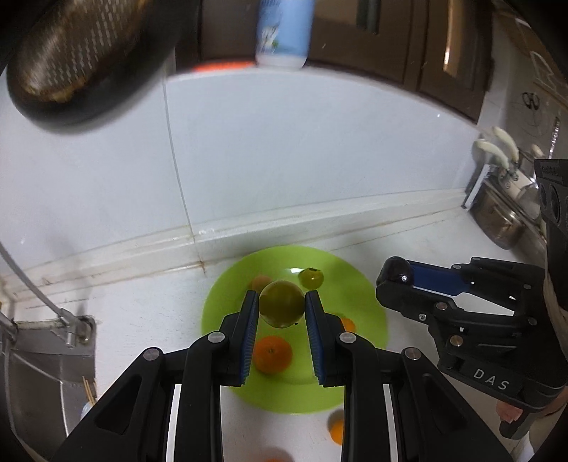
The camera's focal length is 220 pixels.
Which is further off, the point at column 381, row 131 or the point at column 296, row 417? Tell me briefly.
I'd go with the point at column 381, row 131.
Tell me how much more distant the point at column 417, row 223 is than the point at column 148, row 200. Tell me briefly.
Roughly 18.9cm.
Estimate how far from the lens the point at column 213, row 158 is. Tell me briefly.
The point at column 213, row 158 sits about 21.9cm away.
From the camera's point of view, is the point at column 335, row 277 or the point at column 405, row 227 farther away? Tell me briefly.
Probably the point at column 405, row 227.
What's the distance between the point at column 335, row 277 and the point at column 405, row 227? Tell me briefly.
Straight line: 22.8cm.
